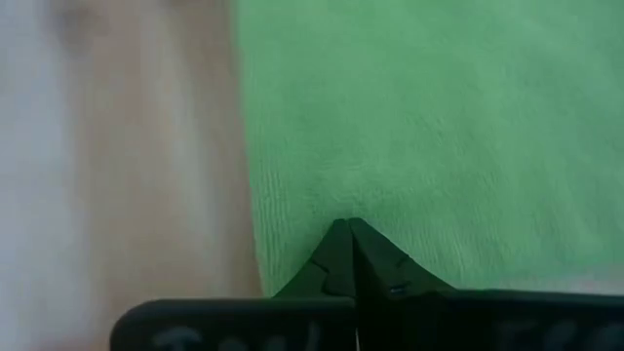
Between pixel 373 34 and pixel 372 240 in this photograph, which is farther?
pixel 373 34

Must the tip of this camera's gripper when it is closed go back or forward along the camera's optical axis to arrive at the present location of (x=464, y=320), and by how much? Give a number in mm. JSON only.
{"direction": "back", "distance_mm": 72}

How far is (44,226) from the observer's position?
0.110m

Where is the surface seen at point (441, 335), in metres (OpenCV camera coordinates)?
(0.017, 0.022, 0.042)

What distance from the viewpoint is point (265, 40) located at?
0.414ft

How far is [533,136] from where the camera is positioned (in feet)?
0.407

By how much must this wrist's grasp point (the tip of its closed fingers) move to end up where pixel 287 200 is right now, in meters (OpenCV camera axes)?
(-0.020, -0.010, 0.004)

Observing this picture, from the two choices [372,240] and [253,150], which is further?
[253,150]

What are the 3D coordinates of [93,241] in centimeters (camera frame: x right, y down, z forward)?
(-7.7, 2.3, 10.9)

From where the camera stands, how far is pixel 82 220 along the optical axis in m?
0.111

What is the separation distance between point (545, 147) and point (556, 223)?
0.098ft

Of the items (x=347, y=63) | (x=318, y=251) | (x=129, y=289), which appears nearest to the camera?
(x=318, y=251)

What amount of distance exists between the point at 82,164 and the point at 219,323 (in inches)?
4.44

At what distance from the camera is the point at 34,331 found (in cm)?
10.1

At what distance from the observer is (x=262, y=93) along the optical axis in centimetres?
12.2

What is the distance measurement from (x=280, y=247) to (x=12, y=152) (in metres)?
0.106

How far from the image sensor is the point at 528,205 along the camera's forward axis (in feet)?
0.385

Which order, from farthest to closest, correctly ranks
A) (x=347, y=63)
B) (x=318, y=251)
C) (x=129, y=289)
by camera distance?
1. (x=347, y=63)
2. (x=129, y=289)
3. (x=318, y=251)

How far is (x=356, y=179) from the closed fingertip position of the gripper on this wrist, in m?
0.019

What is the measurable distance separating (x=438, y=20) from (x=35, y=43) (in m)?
0.166

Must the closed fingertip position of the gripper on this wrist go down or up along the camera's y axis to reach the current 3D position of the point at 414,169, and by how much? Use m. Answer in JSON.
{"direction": "up", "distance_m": 0.021}

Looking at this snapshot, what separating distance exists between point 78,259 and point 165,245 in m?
0.030

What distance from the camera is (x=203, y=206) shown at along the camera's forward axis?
0.114m

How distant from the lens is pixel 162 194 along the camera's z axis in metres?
0.114

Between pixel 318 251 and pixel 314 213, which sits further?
pixel 314 213

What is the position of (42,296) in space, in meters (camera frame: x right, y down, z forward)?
(-0.090, 0.040, 0.104)
